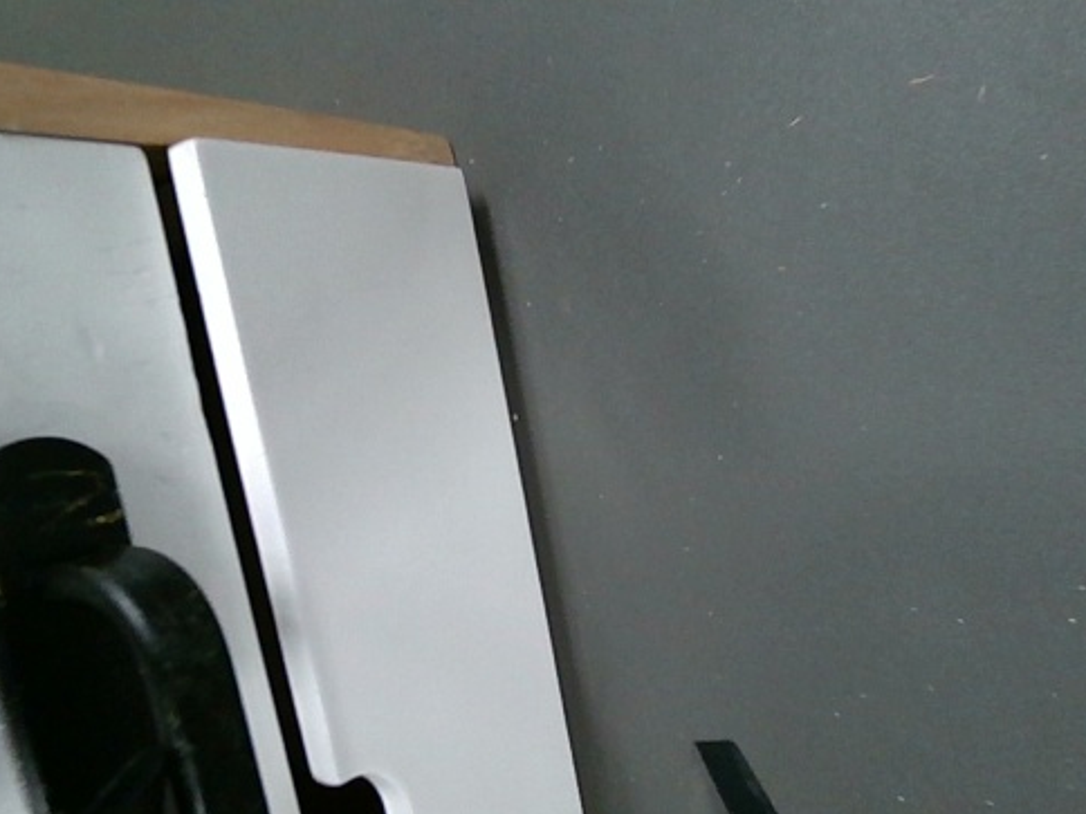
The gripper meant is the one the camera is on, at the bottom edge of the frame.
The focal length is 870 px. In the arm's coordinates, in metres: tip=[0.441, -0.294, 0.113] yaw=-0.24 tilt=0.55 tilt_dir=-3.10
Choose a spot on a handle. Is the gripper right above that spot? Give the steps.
Handle: at (108, 644)
Going straight down, the gripper lands at: (662, 598)
Error right in the picture ~ -0.037 m
Error up in the picture ~ 0.040 m (measured in the arm's xy plane; from this camera angle, the point appears below the landing spot)
Picture right, in the arm's axes = (cos(yaw), sin(yaw)) = (cos(-0.24), sin(-0.24)) = (0.971, -0.238)
Picture up, in the arm's axes = (-sin(yaw), cos(yaw)) = (0.238, 0.971)
Move = error right * picture right + error up * picture up = -0.037 * (0.971, -0.238) + 0.040 * (0.238, 0.971) = (-0.026, 0.048) m
New position = tip + move = (0.441, -0.294) + (-0.026, 0.048) = (0.415, -0.246) m
Length of the move = sqrt((-0.026)**2 + 0.048**2) = 0.055 m
Lined up (within 0.02 m)? 0.055 >= 0.02, so no
